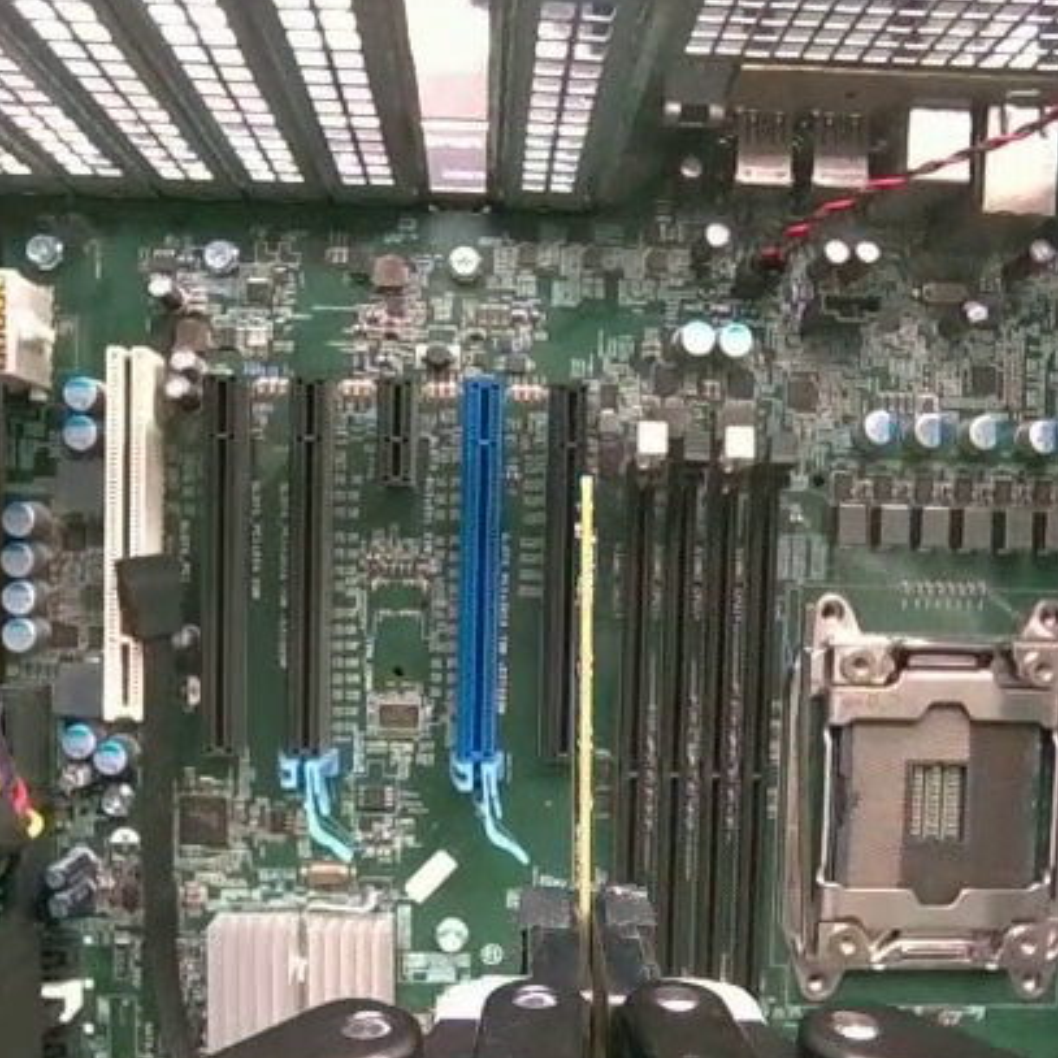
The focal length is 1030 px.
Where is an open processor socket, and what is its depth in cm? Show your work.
Position in the image: (931, 796)
Edge pixels: (931, 969), (935, 639)
Size in pixels = sqrt((935 - 931)^2 + (969 - 639)^2) = 330 px
Real size: about 8.3 cm
Distance = focal length * real size / size in pixels = 1030 * 8.3 / 330 = 25.9 cm
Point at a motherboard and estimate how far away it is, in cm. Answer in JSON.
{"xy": [378, 614], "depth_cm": 25.1}
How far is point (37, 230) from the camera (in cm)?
24.3
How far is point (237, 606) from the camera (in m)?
0.243
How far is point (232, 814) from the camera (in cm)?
25.2
